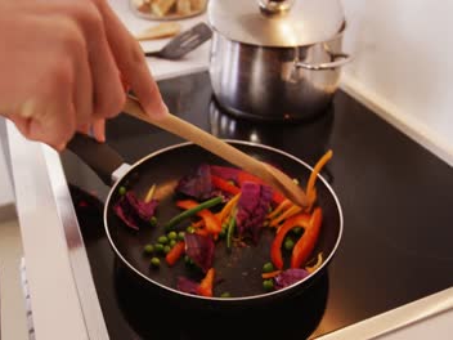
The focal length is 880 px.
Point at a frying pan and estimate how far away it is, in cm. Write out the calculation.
Location: (225, 264)
Edges: (68, 148), (326, 264)
Size in pixels = √((326 − 68)² + (264 − 148)²) = 283 px
True size ≈ 30.1 cm
Depth = focal length × true size ÷ size in pixels = 880 × 30.1 ÷ 283 = 93.6 cm
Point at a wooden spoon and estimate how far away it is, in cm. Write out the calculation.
Location: (221, 151)
Edges: (126, 101), (308, 200)
Size in pixels = √((308 − 126)² + (200 − 101)²) = 207 px
True size ≈ 21.4 cm
Depth = focal length × true size ÷ size in pixels = 880 × 21.4 ÷ 207 = 91.0 cm
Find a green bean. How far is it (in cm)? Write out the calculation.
Location: (192, 211)
Edges: (165, 227), (220, 197)
Size in pixels = √((220 − 165)² + (227 − 197)²) = 63 px
True size ≈ 6.8 cm
Depth = focal length × true size ÷ size in pixels = 880 × 6.8 ÷ 63 = 95.0 cm
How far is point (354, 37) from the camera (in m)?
1.16
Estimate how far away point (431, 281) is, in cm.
85.6
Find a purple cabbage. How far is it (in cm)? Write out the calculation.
Location: (252, 209)
Edges: (252, 241), (258, 184)
Size in pixels = √((258 − 252)² + (241 − 184)²) = 57 px
True size ≈ 6.1 cm
Depth = focal length × true size ÷ size in pixels = 880 × 6.1 ÷ 57 = 94.2 cm
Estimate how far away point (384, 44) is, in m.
1.10
